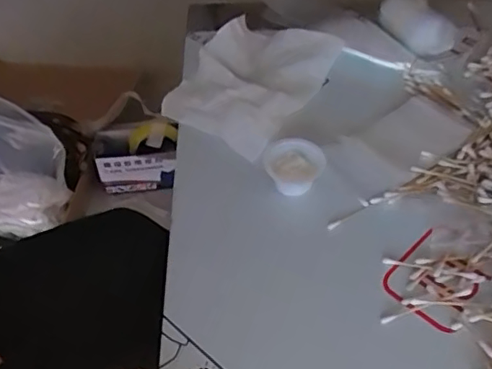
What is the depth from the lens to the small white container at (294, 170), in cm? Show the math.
Opposite edges: (261, 161), (326, 161)
Actual span parallel to the image plane ≈ 5.8 cm
Span in pixels = 326 - 261 = 65 px
Focal length ≈ 560 px
Depth = focal length × actual span / span in pixels = 560 × 5.8 / 65 = 50.0 cm
